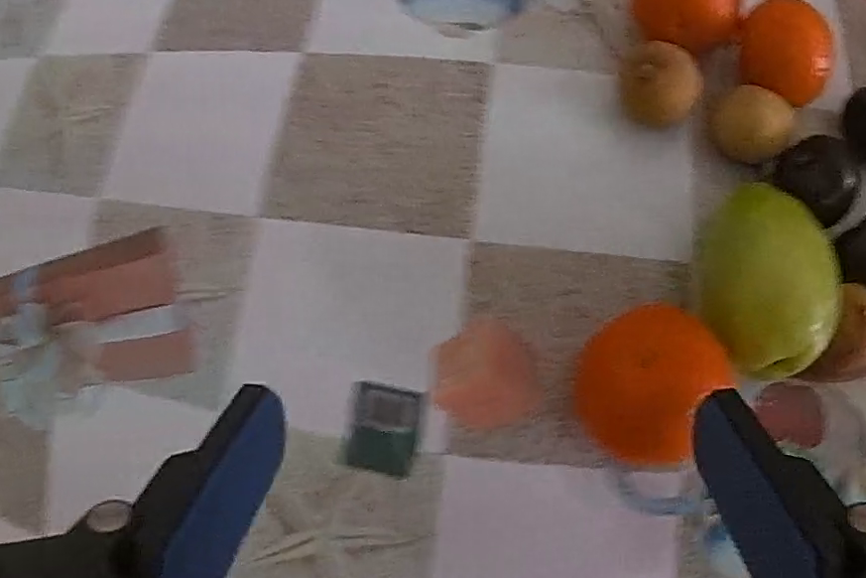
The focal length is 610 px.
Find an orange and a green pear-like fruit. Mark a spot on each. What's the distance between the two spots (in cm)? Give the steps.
Orange: at (651, 365), depth ≈ 13.2 cm
Green pear-like fruit: at (767, 271), depth ≈ 13.8 cm
Gap in the image plane ≈ 3.7 cm
Depth gap = 13.8 - 13.2 = 0.6 cm
Straight-line distance = √(gap in the image plane² + depth gap²) = √(3.7² + 0.6²) = 3.7 cm
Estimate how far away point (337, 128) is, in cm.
18.8
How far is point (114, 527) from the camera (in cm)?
6.3
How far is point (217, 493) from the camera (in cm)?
7.7
